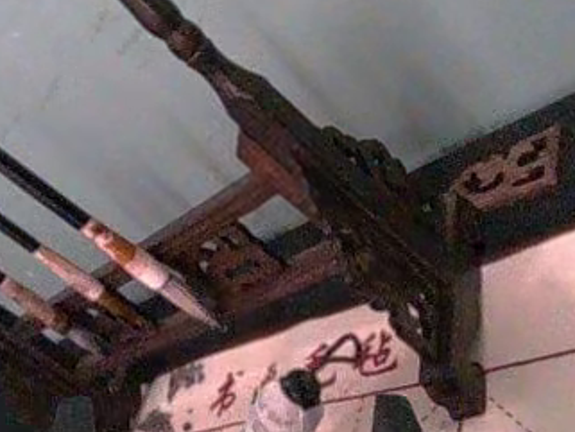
Question: How far off is point 432,233 from whoever took this picture?
Answer: The camera is 29.6 cm from point 432,233.

Question: Please tell me the depth of point 8,427 as seen from the camera.
Answer: Approximately 63.2 cm.

Question: How far away from the viewer does point 43,343 sit?
Answer: Point 43,343 sits about 40.5 cm away.

Question: Could you estimate how far point 172,233 is from the camera?
Answer: That's 30.2 cm.

Question: How far do you reckon point 172,233 is from point 369,74?
Answer: About 13.7 cm.

Question: What's the camera depth reading for point 369,74?
Answer: 36.6 cm from the camera.

Question: Does point 529,348 fall at a range of less than 47 cm from the camera?
Answer: Yes.

